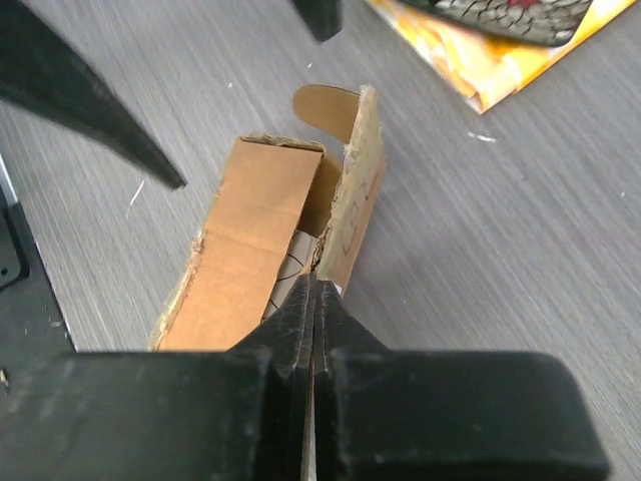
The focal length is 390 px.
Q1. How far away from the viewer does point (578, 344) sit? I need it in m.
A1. Approximately 0.279 m

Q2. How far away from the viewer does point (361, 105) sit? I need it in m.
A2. Approximately 0.146 m

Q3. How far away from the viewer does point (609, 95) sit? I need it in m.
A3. Approximately 0.311 m

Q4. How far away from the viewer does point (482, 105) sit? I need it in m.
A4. Approximately 0.313 m

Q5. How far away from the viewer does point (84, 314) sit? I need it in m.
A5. Approximately 0.322 m

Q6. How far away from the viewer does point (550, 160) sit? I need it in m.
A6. Approximately 0.306 m

